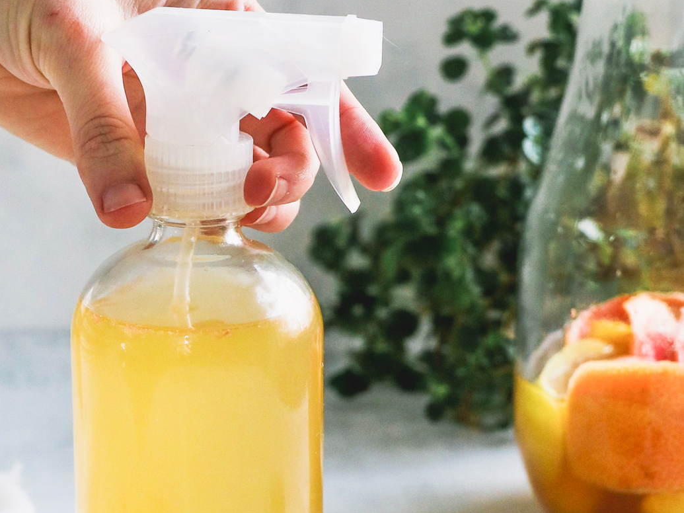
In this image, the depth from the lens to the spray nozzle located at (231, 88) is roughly 71.1 cm.
